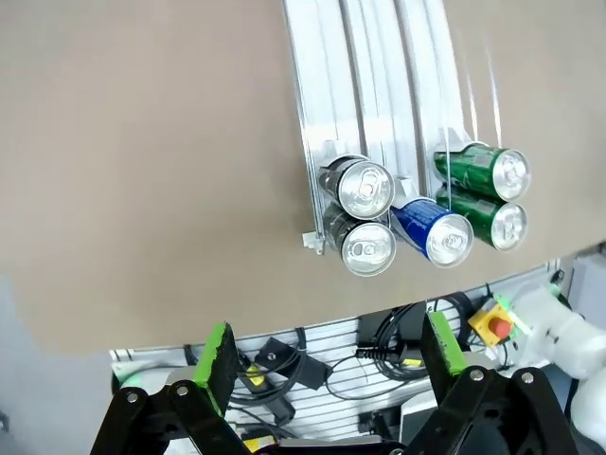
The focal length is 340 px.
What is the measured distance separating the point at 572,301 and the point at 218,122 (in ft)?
7.37

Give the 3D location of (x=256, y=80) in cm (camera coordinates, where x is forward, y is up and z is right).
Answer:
(37.2, 17.7, -5.4)

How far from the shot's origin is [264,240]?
0.42m

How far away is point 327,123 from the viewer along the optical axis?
15.25 inches

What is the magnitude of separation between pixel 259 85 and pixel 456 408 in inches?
14.92

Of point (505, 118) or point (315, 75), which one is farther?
point (505, 118)

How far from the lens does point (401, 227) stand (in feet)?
1.15

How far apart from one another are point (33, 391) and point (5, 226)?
1933 mm

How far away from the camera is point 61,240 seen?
390 mm

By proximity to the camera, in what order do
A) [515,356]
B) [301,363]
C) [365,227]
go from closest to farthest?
[365,227] → [301,363] → [515,356]

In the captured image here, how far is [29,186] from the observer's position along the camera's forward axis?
0.36 m

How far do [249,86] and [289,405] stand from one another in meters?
0.60

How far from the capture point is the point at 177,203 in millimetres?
399

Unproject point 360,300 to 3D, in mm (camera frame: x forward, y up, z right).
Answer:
(464, -95, 80)

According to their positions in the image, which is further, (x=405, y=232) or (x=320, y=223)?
(x=320, y=223)

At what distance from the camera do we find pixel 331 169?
343 mm

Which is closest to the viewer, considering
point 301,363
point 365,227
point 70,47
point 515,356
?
point 365,227

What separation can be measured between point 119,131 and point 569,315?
0.84 metres

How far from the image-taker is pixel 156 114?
0.37 metres

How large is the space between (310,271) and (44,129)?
16.05 inches

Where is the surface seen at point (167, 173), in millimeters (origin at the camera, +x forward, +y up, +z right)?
(388, 70, -163)

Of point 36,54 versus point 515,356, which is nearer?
point 36,54

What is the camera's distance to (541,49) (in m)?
0.40
